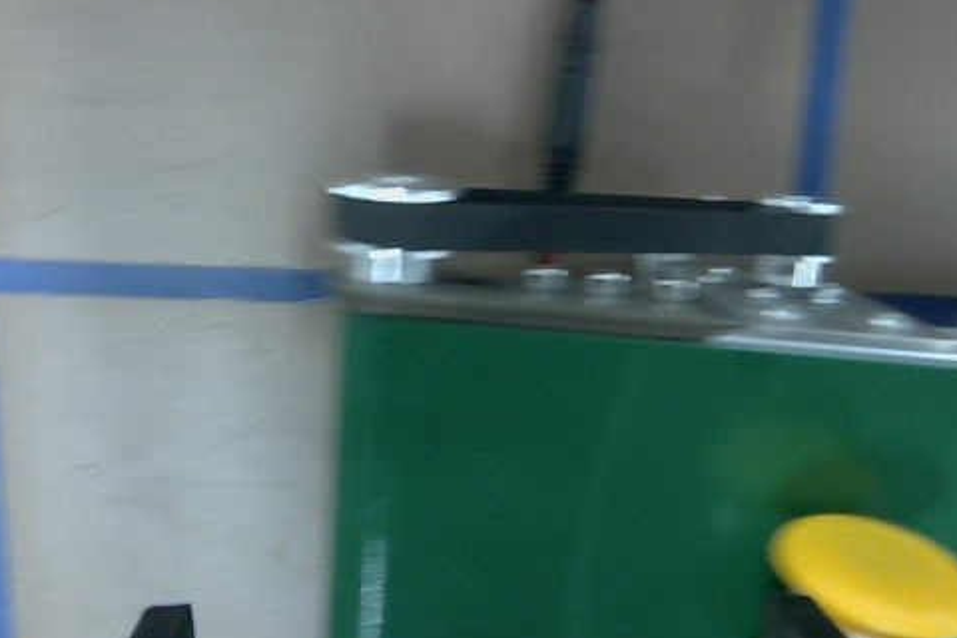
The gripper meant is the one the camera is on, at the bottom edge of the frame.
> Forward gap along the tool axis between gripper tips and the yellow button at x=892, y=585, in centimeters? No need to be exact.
That'd be 4 cm.
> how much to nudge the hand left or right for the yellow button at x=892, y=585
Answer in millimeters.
I'd say 96 mm to the right.
